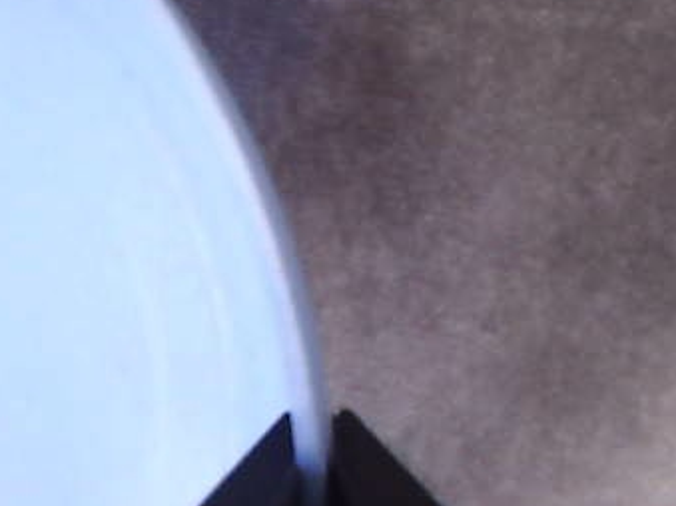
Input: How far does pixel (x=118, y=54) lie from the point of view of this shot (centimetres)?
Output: 13.3 centimetres.
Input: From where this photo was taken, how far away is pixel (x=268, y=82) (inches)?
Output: 9.5 inches.
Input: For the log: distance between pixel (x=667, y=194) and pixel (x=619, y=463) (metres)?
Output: 0.059 metres.
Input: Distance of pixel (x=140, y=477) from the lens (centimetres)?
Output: 15.1 centimetres.
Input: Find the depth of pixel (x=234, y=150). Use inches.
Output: 3.9 inches.
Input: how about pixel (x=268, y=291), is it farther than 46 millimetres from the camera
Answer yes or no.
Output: Yes.
